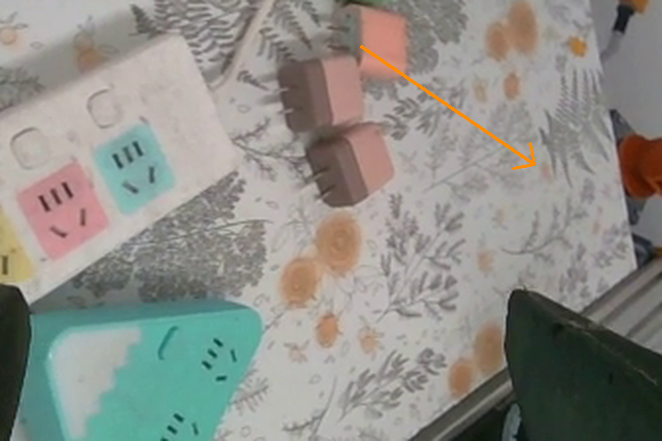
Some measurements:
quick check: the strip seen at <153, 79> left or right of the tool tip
left

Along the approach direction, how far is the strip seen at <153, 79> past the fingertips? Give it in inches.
approximately 8.2 inches

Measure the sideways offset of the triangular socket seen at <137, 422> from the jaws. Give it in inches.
2.3 inches left

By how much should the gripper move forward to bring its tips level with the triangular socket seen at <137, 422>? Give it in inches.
approximately 2.8 inches

